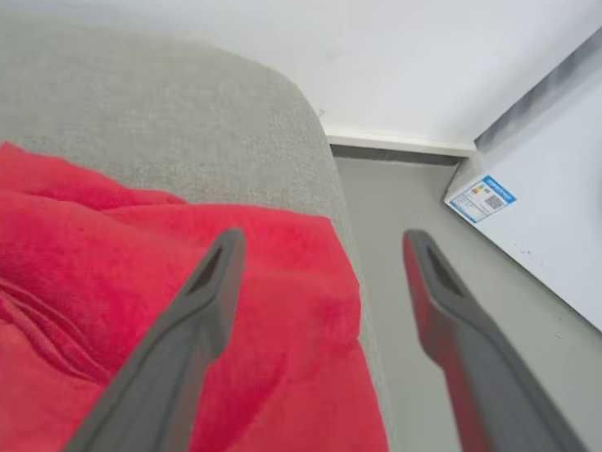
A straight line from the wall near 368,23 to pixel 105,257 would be 18.2 inches long.
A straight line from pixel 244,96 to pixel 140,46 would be 3.4 inches long.
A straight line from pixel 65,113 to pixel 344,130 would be 19.4 inches long.
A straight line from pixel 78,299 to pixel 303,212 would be 6.2 inches long.
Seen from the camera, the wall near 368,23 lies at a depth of 19.8 inches.
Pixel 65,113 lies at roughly 9.8 inches from the camera.
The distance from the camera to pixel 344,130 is 26.8 inches.
